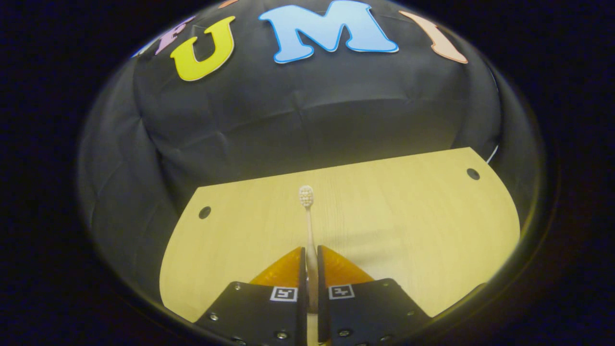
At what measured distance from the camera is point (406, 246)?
8.36 inches

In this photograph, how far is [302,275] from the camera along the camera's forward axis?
0.286 ft

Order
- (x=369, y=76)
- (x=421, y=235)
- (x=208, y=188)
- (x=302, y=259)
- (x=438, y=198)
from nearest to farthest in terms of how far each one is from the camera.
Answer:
(x=302, y=259)
(x=421, y=235)
(x=438, y=198)
(x=369, y=76)
(x=208, y=188)

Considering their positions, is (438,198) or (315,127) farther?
(315,127)

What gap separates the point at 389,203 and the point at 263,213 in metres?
0.295

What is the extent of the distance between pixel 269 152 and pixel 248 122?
13.1 cm

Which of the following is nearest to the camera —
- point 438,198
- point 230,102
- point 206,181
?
point 438,198

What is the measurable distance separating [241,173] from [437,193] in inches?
24.90

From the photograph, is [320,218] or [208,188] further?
[208,188]

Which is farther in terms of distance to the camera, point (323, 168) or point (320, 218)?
point (323, 168)

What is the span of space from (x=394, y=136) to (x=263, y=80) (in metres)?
0.418

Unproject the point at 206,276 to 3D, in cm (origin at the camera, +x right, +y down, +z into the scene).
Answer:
(-22.8, 25.2, 21.5)

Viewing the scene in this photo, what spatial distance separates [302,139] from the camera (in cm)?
43.7

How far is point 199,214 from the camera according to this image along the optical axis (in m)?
0.388

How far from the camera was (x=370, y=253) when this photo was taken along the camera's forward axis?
225 mm

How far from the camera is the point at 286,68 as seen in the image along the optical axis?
1.026 ft

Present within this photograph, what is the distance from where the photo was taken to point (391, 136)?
1.277 ft

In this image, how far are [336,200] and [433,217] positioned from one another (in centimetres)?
23.4

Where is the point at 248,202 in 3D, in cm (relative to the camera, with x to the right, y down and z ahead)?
(-16.5, 8.0, 39.5)

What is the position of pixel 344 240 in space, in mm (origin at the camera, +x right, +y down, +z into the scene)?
(68, 134, 262)

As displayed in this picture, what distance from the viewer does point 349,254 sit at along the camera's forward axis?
234 millimetres

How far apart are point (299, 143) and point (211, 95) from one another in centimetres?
35.6

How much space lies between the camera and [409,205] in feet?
0.920
